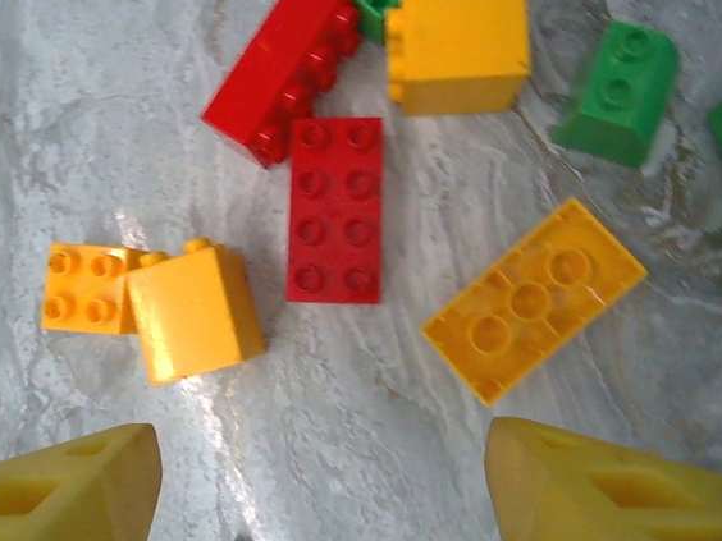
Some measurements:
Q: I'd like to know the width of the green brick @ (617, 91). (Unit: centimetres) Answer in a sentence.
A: The breadth of the green brick @ (617, 91) is about 2.9 centimetres.
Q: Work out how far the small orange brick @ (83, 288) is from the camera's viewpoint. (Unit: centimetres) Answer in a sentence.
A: The camera sees the small orange brick @ (83, 288) at a depth of 17.9 centimetres.
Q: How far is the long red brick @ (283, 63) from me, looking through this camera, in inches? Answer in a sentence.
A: The long red brick @ (283, 63) lies at roughly 6.4 inches from the camera.
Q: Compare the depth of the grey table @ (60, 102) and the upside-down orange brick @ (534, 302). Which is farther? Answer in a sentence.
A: From the camera's viewpoint, the farther of the grey table @ (60, 102) and the upside-down orange brick @ (534, 302) is the grey table.
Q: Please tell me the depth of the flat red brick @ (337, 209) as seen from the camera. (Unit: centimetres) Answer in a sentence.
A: Measured from the camera, the flat red brick @ (337, 209) is 16.8 centimetres away.
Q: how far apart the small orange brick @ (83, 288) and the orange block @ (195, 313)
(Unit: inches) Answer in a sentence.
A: The Euclidean distance from the small orange brick @ (83, 288) to the orange block @ (195, 313) measures 2.0 inches.
